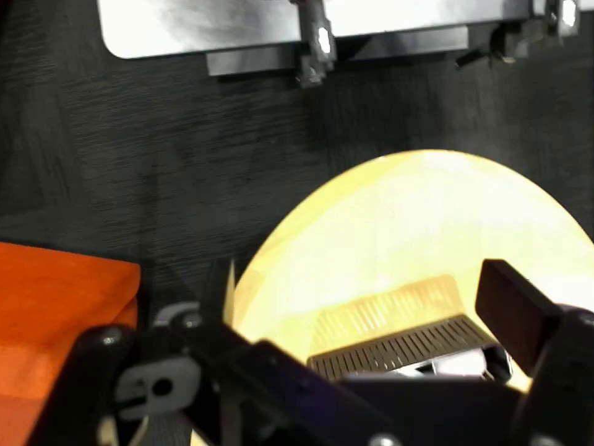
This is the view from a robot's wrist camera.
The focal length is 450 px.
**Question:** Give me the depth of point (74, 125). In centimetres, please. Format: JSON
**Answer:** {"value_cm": 111.9}

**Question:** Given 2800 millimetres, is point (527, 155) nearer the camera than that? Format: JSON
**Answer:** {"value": true}

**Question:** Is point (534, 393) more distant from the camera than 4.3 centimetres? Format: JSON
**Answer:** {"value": true}

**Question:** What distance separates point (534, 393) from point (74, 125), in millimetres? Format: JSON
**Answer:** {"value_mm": 1232}

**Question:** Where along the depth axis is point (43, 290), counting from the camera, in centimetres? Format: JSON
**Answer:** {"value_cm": 81.9}

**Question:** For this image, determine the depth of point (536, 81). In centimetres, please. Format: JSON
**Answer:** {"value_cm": 119.1}

